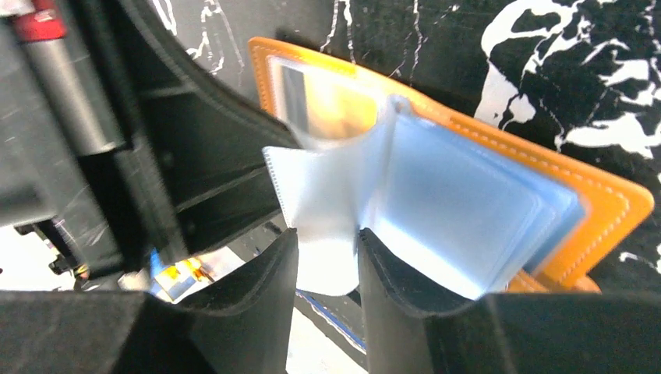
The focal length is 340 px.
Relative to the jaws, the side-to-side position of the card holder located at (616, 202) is 7.9 cm to the right.
